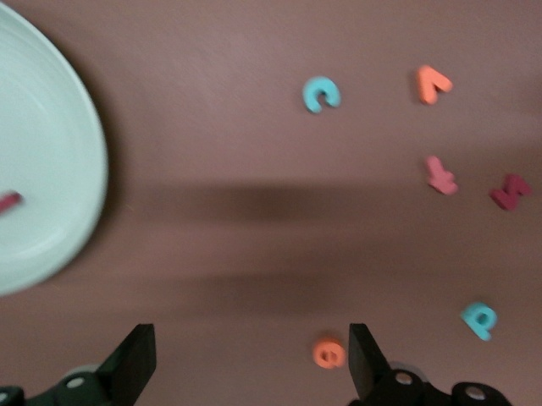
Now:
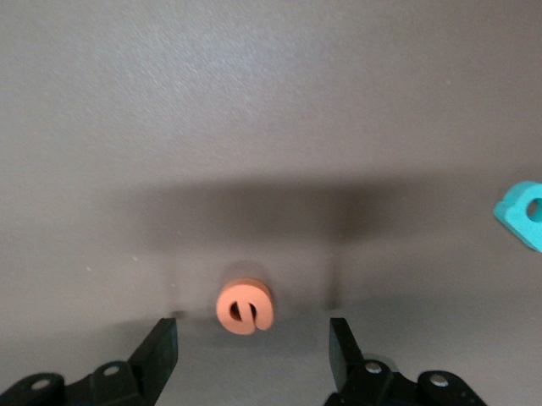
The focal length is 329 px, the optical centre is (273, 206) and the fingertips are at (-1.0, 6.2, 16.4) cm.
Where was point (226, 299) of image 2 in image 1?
[318, 349]
